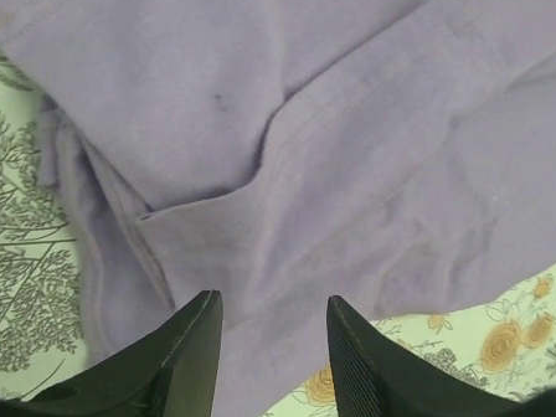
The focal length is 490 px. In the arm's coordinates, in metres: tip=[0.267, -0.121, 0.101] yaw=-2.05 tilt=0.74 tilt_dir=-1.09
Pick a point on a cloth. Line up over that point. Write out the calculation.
Cloth: pixel (396, 128)
Going straight down, the gripper lands at: (210, 256)
Gap right in the image ≈ 0.088 m
Gap up in the image ≈ 0.048 m
Image right, in the arm's axes = (cos(yaw), sin(yaw)) = (cos(-2.05), sin(-2.05)) = (-0.461, -0.887)
Image up, in the arm's axes = (-sin(yaw), cos(yaw)) = (0.887, -0.461)
Move = gap right * image right + gap up * image up = 0.088 * (-0.461, -0.887) + 0.048 * (0.887, -0.461) = (0.002, -0.100) m
Goal = tip + move = (0.267, -0.121) + (0.002, -0.100) = (0.269, -0.221) m
Length of the move = sqrt(0.002^2 + (-0.100)^2) = 0.100 m
Already lined up (within 0.02 m)? 0.100 >= 0.02, so no
